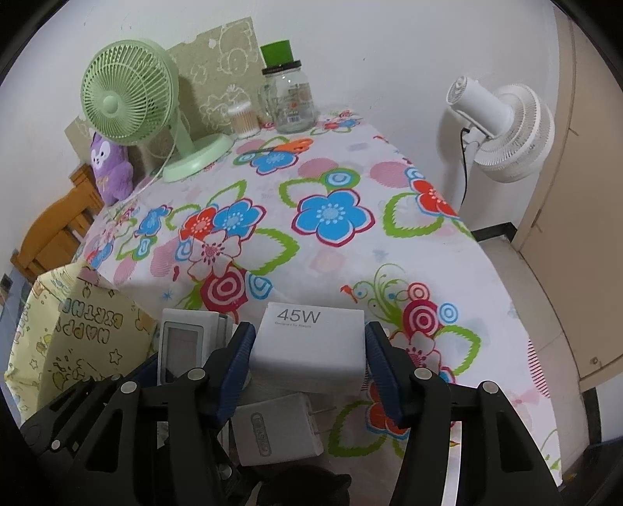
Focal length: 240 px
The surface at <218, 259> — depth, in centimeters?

Maybe 23.0 centimeters.

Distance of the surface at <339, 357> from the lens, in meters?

It's roughly 0.106 meters from the lens.

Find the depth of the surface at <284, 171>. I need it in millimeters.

310 millimeters from the camera.

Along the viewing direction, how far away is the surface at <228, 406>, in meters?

I'd estimate 0.073 meters.

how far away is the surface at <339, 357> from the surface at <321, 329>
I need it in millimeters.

Around 19 millimeters, point to point.

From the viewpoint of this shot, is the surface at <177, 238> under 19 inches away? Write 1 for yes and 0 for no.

1

